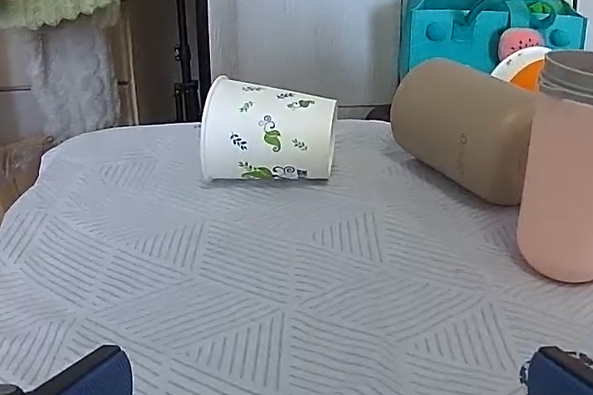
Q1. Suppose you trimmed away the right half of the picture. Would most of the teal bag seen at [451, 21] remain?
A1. No

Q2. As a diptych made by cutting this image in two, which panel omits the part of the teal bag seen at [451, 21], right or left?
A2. Left

